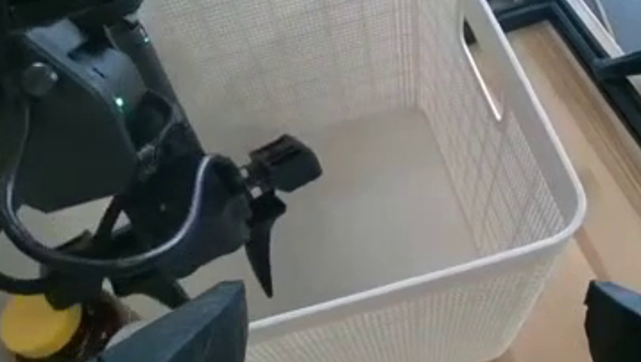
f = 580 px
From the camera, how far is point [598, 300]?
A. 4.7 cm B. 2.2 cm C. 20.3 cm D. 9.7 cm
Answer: D.
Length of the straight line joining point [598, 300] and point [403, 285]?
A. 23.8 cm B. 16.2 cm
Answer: B.
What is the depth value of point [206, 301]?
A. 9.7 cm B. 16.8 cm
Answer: A.
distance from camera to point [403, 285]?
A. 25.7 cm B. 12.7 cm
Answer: A.
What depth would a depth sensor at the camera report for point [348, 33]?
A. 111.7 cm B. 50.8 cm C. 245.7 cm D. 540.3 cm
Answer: B.
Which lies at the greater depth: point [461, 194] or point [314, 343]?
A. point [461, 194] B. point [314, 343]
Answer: A.
